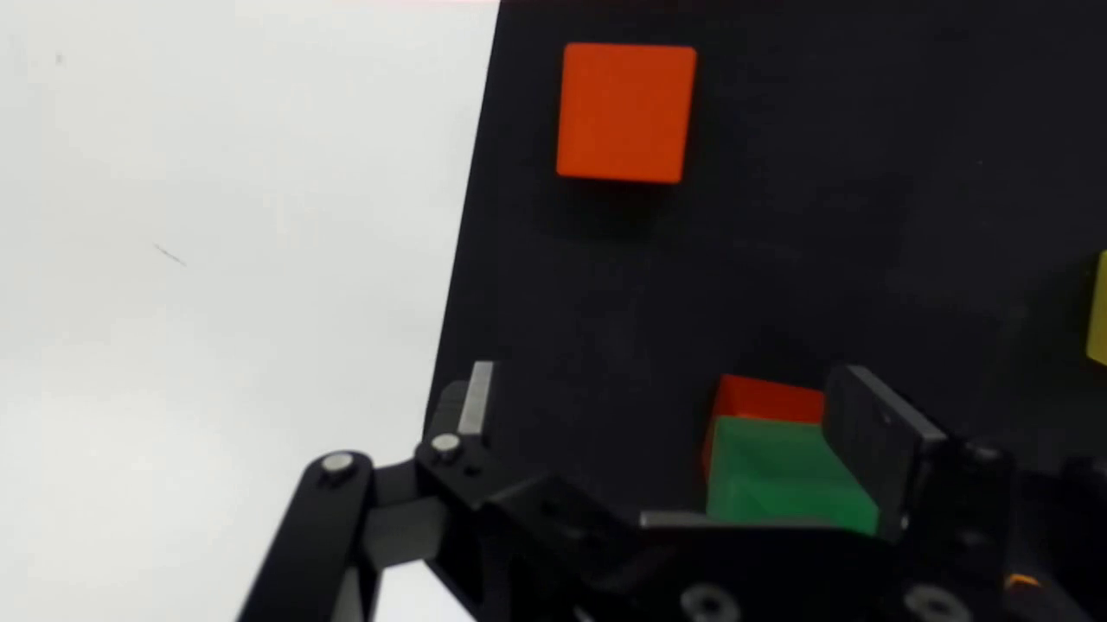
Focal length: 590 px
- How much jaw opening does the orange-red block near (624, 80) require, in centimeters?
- Something like 4.9 cm.
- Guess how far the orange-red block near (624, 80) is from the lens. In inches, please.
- Its depth is about 8.8 in.
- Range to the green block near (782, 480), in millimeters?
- It's about 203 mm away.
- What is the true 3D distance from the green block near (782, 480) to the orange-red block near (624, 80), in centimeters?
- Approximately 15.6 cm.
